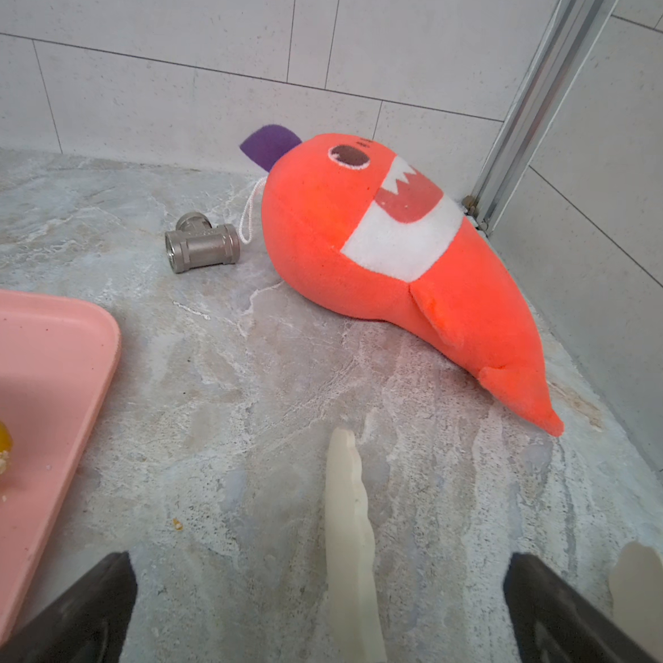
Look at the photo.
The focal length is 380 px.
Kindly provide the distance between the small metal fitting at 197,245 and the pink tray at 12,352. 12.0 cm.
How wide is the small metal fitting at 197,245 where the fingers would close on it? 4.8 cm.
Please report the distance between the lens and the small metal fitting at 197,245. 26.0 cm.
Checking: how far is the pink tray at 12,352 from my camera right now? 20.0 cm.
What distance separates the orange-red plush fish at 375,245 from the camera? 20.1 cm.
